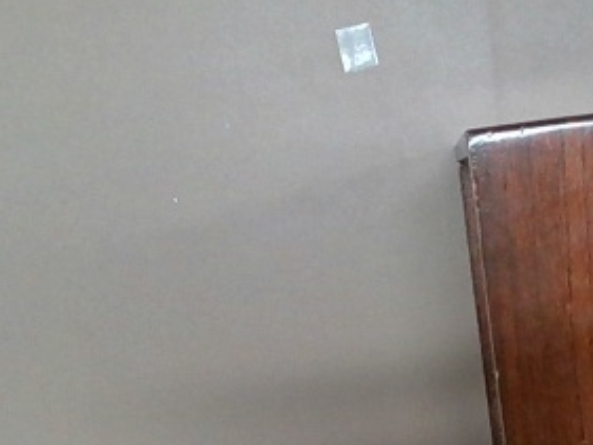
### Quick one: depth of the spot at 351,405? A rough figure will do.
About 23 in from the camera.

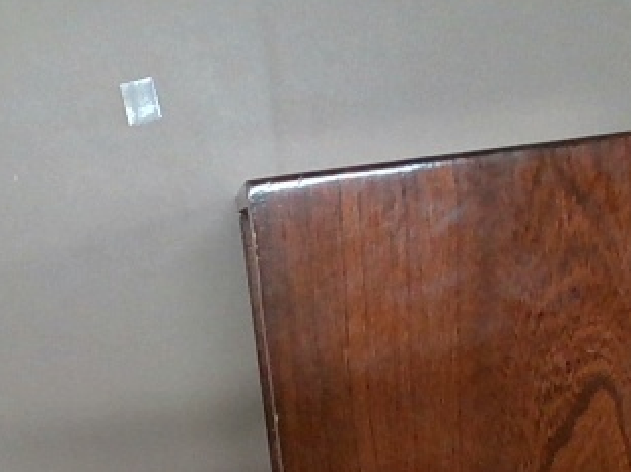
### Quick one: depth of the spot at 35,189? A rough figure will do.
About 22 in from the camera.

